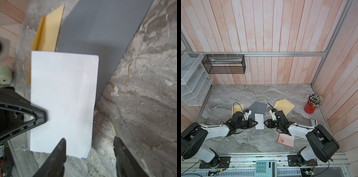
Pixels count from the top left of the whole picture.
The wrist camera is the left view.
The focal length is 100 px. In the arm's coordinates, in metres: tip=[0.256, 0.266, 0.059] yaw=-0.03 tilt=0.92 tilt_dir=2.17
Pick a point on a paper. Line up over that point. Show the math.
Paper: at (62, 99)
Going straight down, the gripper lands at: (113, 135)
Offset right in the picture ≈ -0.034 m
Offset up in the picture ≈ 0.041 m
Picture right, in the arm's axes = (cos(yaw), sin(yaw)) = (cos(-0.03), sin(-0.03)) = (1.000, -0.030)
Picture up, in the arm's axes = (-sin(yaw), cos(yaw)) = (0.030, 1.000)
Move = offset right · picture right + offset up · picture up = -0.034 · (1.000, -0.030) + 0.041 · (0.030, 1.000) = (-0.033, 0.042) m
New position = tip + move = (0.256, 0.266) + (-0.033, 0.042) = (0.223, 0.308) m
Distance to move = √((-0.033)² + 0.042²) = 0.053 m
Lined up to begin with (within 0.02 m)? 0.053 ≥ 0.02, so no
